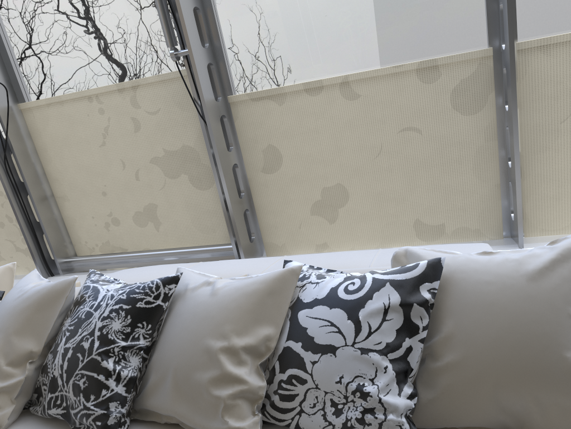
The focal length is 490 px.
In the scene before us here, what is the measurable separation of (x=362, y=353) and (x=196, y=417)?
0.53 m

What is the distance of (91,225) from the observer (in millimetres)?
3498

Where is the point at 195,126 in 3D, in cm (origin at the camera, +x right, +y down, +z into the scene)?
(-55, -53, 300)

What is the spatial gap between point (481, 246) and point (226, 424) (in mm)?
1219

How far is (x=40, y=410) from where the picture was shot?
1.68 m

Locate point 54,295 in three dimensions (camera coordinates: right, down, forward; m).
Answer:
(-0.84, 0.29, 1.80)

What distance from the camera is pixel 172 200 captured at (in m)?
3.25

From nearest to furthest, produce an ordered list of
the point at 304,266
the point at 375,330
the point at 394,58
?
1. the point at 375,330
2. the point at 304,266
3. the point at 394,58

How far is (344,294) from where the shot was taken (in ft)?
4.74

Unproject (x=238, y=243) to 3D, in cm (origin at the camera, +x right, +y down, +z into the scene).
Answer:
(-28, 17, 295)

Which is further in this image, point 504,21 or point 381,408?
point 504,21

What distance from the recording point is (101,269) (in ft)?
11.8

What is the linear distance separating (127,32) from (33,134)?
100 centimetres

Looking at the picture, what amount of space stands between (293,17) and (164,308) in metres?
1.78

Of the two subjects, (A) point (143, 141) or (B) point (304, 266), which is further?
(A) point (143, 141)

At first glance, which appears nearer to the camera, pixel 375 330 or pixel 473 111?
pixel 375 330

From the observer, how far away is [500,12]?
7.77 ft

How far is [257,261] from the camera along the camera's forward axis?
7.46ft

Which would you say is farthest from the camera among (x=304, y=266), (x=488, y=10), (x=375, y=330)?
(x=488, y=10)

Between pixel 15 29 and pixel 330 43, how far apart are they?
203 cm

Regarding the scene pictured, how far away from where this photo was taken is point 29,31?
10.2 feet

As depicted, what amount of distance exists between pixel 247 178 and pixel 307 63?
2.58 feet

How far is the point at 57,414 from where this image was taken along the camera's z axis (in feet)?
5.34
